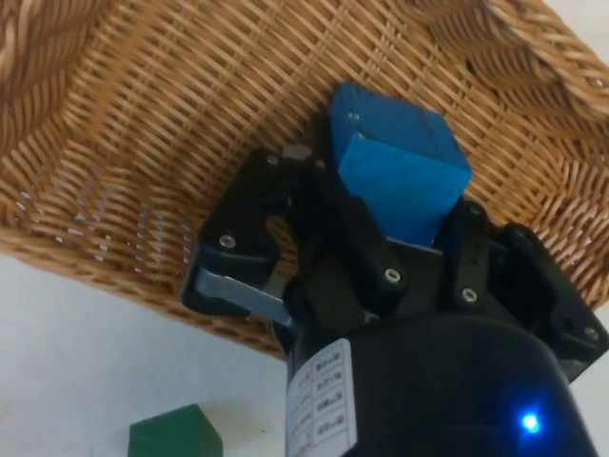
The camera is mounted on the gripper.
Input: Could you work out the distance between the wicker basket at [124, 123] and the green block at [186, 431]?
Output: As the crow flies, the wicker basket at [124, 123] to the green block at [186, 431] is 22.3 cm.
